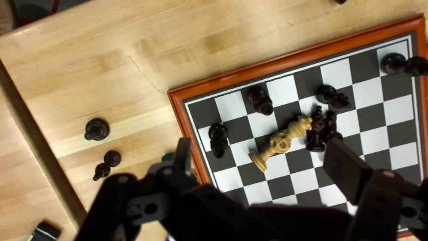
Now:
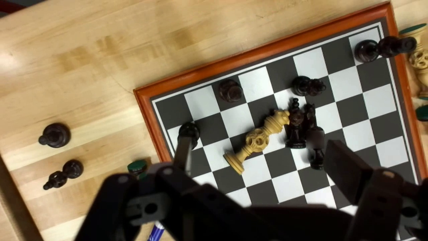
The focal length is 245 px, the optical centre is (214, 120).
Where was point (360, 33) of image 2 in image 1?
[388, 46]
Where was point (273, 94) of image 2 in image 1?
[297, 100]
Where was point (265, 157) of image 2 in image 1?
[286, 155]
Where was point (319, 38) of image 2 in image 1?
[348, 49]
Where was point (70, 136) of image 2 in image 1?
[109, 130]
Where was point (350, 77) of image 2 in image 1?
[374, 87]
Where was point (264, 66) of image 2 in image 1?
[292, 74]
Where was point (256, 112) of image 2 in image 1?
[281, 116]
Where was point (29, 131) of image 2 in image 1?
[72, 125]
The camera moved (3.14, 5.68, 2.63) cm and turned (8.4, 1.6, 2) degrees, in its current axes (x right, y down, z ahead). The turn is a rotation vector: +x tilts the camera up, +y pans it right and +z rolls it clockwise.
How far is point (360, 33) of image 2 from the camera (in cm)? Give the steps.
Same point in image 1: (388, 46)
Lens distortion: small
With the camera's turn undone = (388, 46) rotated by (-8.4, -1.6, -2) degrees = (370, 79)
Parallax in y = 79 - 33 = 46 px
Pixels from centre = 79 - 120 = -41 px
Depth = (focal length · move down - pixels from centre · move ahead) / parallax = (245 · 5.68 - (-41) · 2.63) / 46 = (1391.6 - (-107.83)) / 46 = 1499.43 / 46 = 32.6 cm
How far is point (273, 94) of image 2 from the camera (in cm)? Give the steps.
Same point in image 1: (297, 100)
Lens distortion: small
With the camera's turn undone = (297, 100) rotated by (-8.4, -1.6, -2) degrees = (289, 133)
Parallax in y = 133 - 94 = 39 px
Pixels from centre = 133 - 120 = 13 px
Depth = (focal length · move down - pixels from centre · move ahead) / parallax = (245 · 5.68 - 13 · 2.63) / 39 = (1391.6 - 34.19) / 39 = 1357.41 / 39 = 34.8 cm
